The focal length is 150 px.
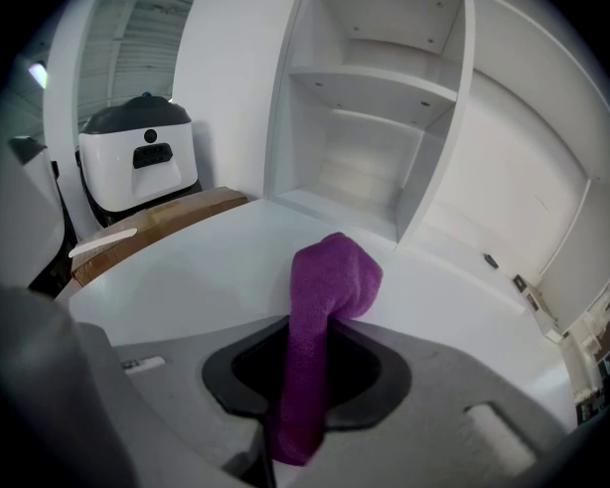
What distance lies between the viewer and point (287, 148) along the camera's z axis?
0.266m

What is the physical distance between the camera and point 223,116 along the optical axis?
0.534 m

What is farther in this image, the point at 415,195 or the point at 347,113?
the point at 347,113

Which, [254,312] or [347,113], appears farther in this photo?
[347,113]

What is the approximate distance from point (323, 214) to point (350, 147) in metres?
0.261

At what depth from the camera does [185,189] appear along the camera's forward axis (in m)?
0.576

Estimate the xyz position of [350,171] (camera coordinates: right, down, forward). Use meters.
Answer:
(0.132, -0.213, 0.405)

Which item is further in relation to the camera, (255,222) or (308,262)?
(255,222)

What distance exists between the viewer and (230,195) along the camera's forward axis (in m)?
0.532

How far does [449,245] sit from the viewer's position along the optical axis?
27.4 centimetres

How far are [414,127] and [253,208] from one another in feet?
1.386

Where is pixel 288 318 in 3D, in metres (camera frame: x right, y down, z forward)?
(-0.011, 0.051, 0.096)

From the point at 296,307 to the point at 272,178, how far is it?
0.852 feet

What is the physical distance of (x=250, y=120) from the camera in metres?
0.488

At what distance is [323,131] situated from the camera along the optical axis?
0.350 metres

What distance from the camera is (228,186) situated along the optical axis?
0.724 m

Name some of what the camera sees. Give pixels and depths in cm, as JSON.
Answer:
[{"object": "white bench", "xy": [188, 274], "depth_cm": 13.2}, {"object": "purple fabric cloth", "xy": [331, 274], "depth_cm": 10.4}]

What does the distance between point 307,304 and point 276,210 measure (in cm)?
21.3
